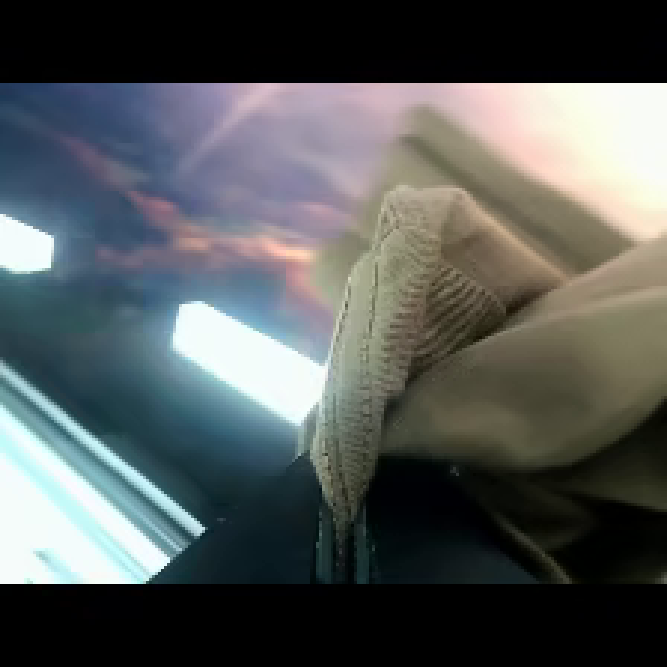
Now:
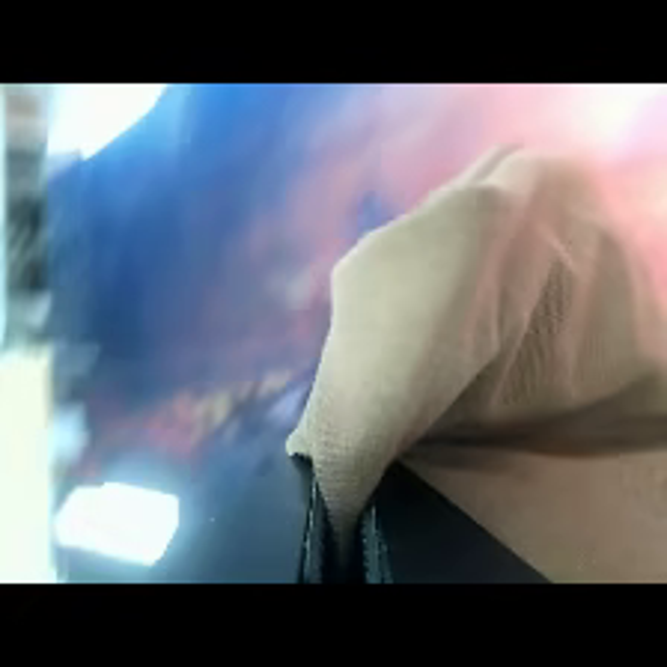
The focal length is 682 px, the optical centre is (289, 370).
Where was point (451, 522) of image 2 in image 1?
on the gripper
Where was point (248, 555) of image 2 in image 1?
on the gripper
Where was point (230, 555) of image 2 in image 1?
on the gripper
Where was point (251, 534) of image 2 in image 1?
on the gripper
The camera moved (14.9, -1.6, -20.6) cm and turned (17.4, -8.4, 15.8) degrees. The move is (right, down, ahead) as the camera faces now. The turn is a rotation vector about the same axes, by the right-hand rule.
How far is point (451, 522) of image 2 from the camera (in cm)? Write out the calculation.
Match in image 1: it moves with the camera, so can't triangulate
Depth ≈ 12.4 cm
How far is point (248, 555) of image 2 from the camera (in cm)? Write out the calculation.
Match in image 1: it moves with the camera, so can't triangulate
Depth ≈ 11.0 cm
